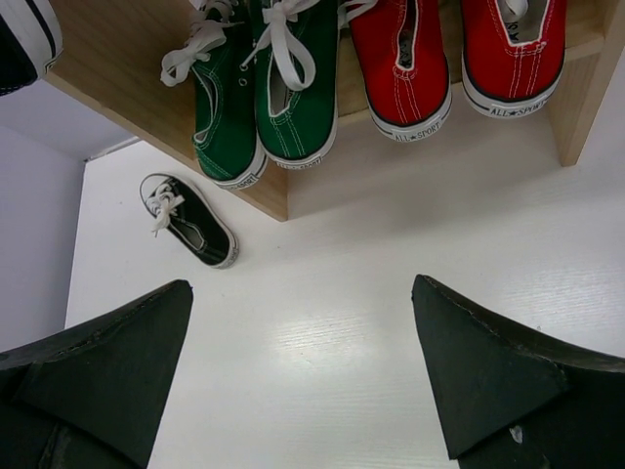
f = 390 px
If a robot mixed up left and right and fetched what it thought was the left one of the green shoe seen at [296, 93] and the shelved shoe seen at [397, 41] in this image, which would it bring, the green shoe seen at [296, 93] or the shelved shoe seen at [397, 41]?
Answer: The shelved shoe
If you trim the photo inward from its right edge, which gets cut off first, the green shoe seen at [296, 93] or the shelved shoe seen at [397, 41]?
Answer: The shelved shoe
